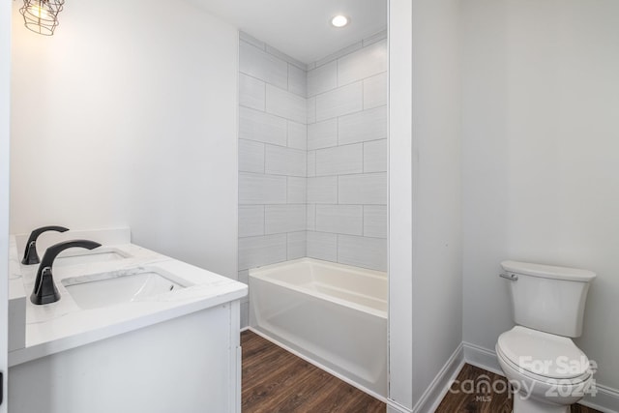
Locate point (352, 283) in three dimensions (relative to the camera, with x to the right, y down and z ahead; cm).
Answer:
(41, 74, 265)

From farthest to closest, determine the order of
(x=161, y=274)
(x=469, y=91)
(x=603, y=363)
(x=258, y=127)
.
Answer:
(x=258, y=127) > (x=469, y=91) > (x=603, y=363) > (x=161, y=274)

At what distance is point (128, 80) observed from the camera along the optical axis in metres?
1.81

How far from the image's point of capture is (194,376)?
2.63 ft

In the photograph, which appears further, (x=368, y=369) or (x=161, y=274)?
(x=368, y=369)

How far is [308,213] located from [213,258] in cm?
119

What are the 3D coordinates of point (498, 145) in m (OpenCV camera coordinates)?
(1.34, -0.43, 1.95)

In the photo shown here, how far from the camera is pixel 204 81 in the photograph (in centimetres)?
221

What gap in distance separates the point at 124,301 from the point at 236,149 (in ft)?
5.28

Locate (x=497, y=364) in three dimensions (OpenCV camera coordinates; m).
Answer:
(1.33, 1.11, 1.94)

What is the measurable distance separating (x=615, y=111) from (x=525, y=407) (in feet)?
5.52

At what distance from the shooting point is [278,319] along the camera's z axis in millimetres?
2303

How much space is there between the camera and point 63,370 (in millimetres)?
595

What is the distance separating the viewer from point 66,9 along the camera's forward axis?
156cm

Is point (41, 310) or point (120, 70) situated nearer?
point (41, 310)

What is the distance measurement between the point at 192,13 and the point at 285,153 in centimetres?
136

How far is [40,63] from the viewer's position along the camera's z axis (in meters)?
1.49

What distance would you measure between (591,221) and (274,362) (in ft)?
7.36

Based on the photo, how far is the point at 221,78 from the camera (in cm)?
232

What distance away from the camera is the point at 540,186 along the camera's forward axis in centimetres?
179

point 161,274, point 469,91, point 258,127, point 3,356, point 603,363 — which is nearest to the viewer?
point 3,356

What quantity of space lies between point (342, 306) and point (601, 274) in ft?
4.99

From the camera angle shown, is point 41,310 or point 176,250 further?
point 176,250
